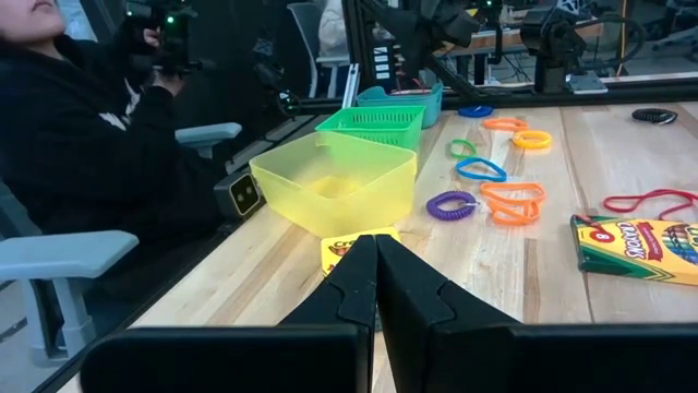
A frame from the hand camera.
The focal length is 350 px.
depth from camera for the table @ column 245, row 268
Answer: About 14.4 inches.
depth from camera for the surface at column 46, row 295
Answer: About 17.5 inches.
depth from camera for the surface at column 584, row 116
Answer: About 22.7 inches.
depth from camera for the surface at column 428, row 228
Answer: About 14.8 inches.
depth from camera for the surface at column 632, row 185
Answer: About 15.2 inches.
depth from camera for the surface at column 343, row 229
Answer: About 14.3 inches.
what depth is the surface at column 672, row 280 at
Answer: About 10.4 inches.
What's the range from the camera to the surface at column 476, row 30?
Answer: About 21.4 inches.
